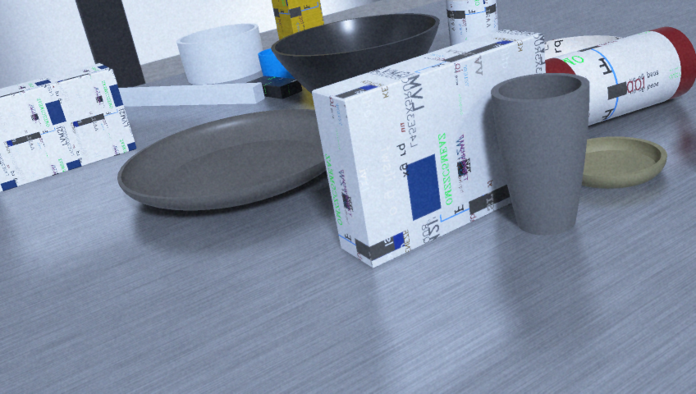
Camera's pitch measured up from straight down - 66 degrees
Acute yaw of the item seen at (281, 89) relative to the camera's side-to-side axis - 46 degrees
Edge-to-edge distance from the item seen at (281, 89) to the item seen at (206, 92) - 0.004 m
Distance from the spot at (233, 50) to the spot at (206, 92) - 0.099 m
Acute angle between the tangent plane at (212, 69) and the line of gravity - 3 degrees
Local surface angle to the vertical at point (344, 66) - 29 degrees
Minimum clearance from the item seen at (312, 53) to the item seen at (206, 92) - 0.048 m
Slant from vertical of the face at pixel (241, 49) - 2 degrees
